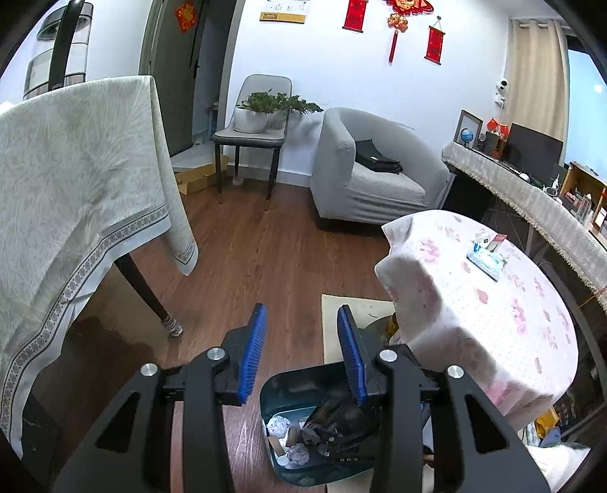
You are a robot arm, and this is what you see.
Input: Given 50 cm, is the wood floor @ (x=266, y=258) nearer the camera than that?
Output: No.
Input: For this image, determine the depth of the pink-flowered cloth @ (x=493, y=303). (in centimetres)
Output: The camera is 24.2 cm from the pink-flowered cloth @ (x=493, y=303).
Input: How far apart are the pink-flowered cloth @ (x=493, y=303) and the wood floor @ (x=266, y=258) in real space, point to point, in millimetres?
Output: Somewhere around 909 mm.
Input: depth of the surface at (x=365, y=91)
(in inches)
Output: Somewhere near 51.7 in.
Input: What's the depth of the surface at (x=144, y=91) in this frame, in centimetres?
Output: Approximately 23.4 cm.
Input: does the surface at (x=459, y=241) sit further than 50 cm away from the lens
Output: No.
